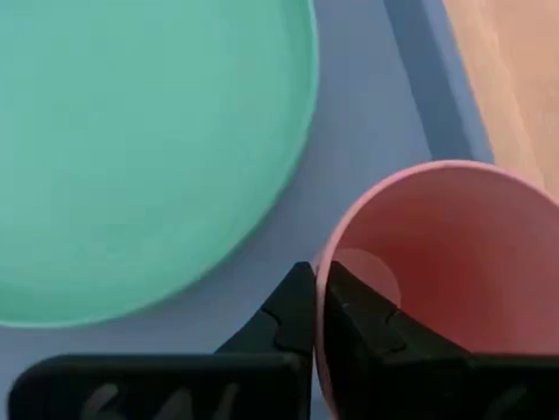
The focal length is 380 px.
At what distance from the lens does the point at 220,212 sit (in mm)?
191

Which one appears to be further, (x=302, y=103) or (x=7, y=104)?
(x=7, y=104)

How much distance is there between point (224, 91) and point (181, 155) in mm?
42

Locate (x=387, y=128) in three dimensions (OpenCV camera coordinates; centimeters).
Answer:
(5.9, -4.4, 20.7)

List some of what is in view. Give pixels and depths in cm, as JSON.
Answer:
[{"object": "plate", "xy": [101, 139], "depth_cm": 20.3}, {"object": "pink cup", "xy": [485, 268], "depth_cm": 12.4}]

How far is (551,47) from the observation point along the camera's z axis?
213mm

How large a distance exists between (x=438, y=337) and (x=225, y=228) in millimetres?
136

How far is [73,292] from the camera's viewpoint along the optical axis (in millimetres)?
181

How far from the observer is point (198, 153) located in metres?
0.199

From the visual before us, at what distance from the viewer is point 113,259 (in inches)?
7.57

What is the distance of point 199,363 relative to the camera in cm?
3.4

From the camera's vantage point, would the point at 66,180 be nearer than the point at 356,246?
No

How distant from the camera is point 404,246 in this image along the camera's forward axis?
5.66 inches

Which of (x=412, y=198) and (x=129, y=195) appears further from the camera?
(x=129, y=195)

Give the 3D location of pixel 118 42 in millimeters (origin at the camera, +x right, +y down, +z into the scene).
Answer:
(-91, -94, 210)

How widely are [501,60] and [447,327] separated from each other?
0.162 m

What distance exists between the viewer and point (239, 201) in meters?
0.190

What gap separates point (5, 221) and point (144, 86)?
10.3 cm
